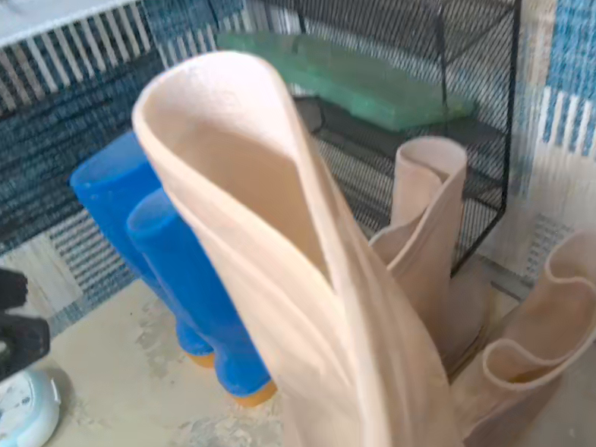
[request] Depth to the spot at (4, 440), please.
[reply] 58.2cm.
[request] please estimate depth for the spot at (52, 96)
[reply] 64.8cm.
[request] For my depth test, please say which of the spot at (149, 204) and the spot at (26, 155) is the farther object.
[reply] The spot at (26, 155).
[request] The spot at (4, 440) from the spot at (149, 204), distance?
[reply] 32.8cm.
